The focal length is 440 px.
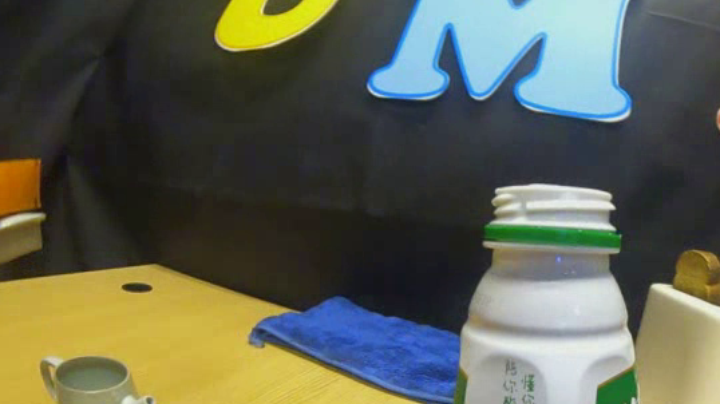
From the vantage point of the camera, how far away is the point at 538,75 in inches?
19.17

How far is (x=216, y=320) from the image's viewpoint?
0.57 meters

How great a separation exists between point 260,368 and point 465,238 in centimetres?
30.4

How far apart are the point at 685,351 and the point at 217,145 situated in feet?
2.46

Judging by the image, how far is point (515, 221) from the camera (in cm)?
10.0

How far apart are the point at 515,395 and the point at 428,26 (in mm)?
583

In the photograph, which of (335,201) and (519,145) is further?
(335,201)

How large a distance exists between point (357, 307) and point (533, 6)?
53.7cm

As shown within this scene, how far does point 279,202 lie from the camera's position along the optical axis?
0.66 meters

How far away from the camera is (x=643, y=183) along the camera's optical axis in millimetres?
428

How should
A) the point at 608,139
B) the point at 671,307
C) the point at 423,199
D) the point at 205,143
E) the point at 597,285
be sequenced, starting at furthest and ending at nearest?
the point at 205,143
the point at 423,199
the point at 608,139
the point at 671,307
the point at 597,285

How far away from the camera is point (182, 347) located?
45.5 centimetres

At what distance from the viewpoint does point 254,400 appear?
13.83 inches

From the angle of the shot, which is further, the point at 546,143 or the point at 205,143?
the point at 205,143

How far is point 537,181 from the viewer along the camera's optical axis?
482 millimetres

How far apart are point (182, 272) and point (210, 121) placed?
0.31 m

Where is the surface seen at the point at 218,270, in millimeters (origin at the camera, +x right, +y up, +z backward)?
(-260, -122, -731)

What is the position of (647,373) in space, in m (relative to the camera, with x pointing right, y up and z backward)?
(0.272, -0.191, -0.313)

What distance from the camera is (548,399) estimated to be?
0.08 m

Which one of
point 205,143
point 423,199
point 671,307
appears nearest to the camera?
point 671,307

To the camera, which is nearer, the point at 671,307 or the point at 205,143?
the point at 671,307

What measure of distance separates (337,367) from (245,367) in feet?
0.34

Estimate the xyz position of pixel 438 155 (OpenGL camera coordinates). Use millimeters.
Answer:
(97, 67, -537)
